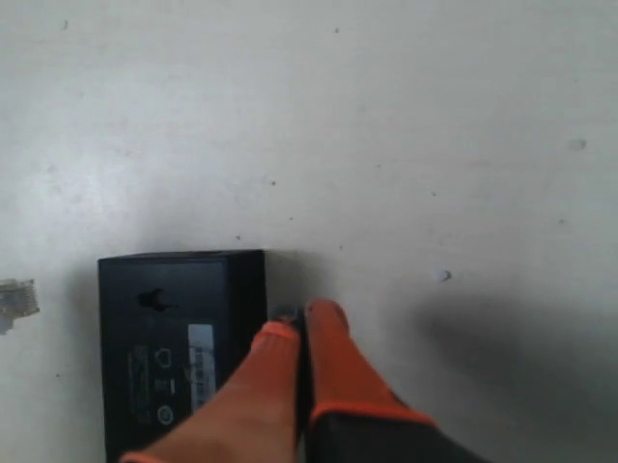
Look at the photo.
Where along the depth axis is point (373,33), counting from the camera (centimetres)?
About 14.6 cm.
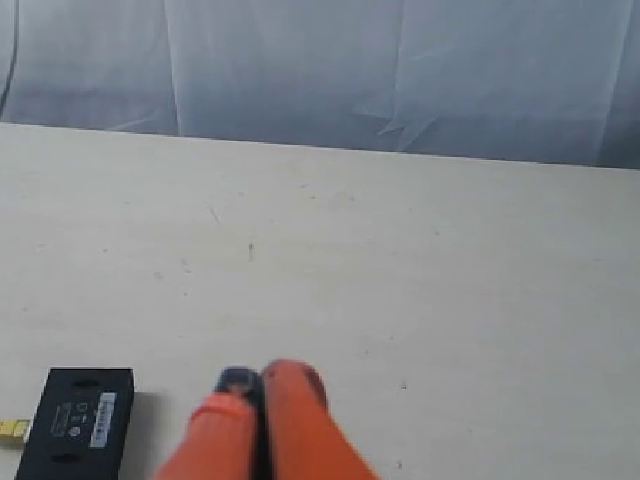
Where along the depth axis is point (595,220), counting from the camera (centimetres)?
About 64.9 cm.
